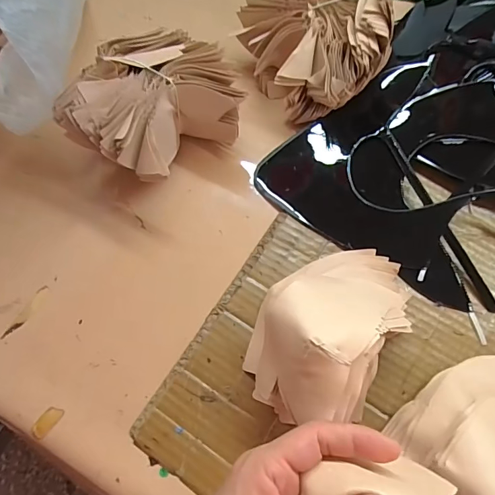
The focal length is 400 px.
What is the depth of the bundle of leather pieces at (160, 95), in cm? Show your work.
Edge pixels: (55, 102), (241, 101)
Physical size ≈ 18.4 cm
Apparent size = √((241 - 55)² + (102 - 101)²) = 186 px
Depth = focal length · physical size / apparent size = 400 · 18.4 / 186 = 39.6 cm
